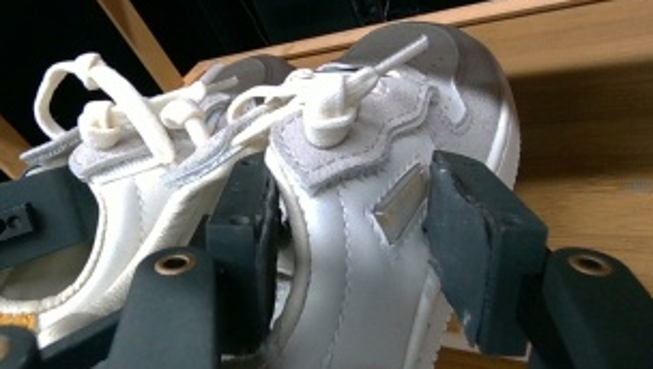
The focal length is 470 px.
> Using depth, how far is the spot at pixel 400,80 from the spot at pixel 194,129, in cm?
roughly 5.6 centimetres
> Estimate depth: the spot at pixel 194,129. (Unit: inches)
roughly 4.8 inches
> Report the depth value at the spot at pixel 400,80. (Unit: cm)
roughly 12.4 centimetres
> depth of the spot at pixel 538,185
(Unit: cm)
roughly 17.7 centimetres
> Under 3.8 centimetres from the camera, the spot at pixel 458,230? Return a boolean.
false
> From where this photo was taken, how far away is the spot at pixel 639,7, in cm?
roughly 23.2 centimetres
